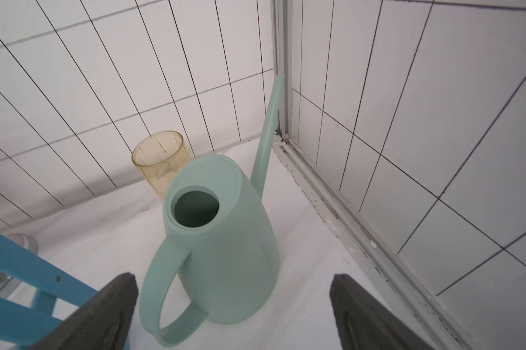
sideways move needed to align with the yellowish tumbler (centimeters)?
12.8 centimetres left.
From the tips of the fingers, how far forward along the approach axis is the yellowish tumbler (centimeters)?
About 27.3 centimetres.
